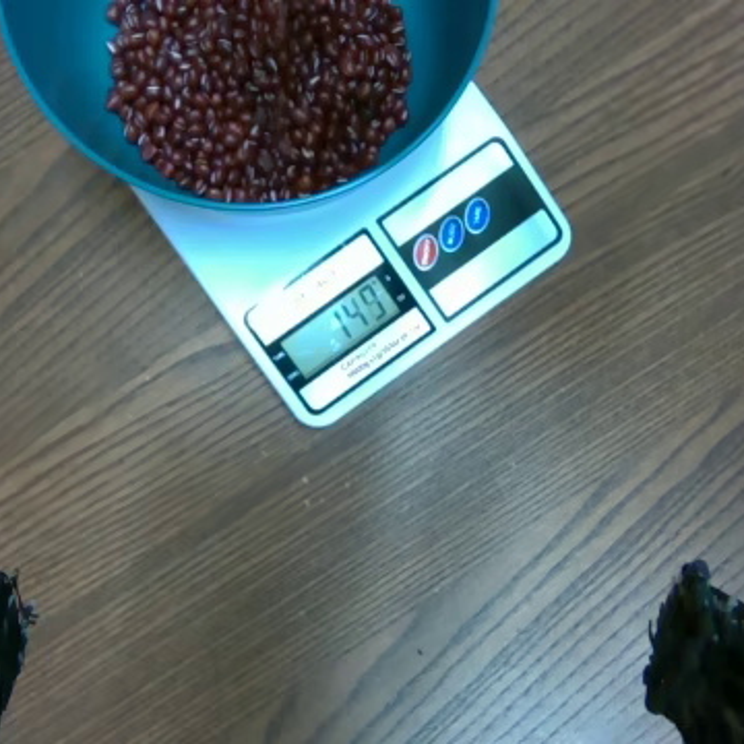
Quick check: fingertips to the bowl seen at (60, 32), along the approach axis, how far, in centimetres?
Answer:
Estimated 21.1 cm.
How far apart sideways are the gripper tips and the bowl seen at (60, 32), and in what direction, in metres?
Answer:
0.109 m to the left to line up with the bowl seen at (60, 32).
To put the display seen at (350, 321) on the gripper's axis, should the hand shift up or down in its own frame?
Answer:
In the tool frame, pointing straight at the display seen at (350, 321) requires the gripper to move down.
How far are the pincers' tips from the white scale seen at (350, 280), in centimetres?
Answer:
roughly 21.8 cm
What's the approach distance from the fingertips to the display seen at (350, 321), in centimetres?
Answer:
Still 21.2 cm.
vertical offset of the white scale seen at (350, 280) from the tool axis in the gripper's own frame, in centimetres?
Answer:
The TCP, moving up or down in the gripper's frame to center on the white scale seen at (350, 280), needs to go 2.2 cm down.
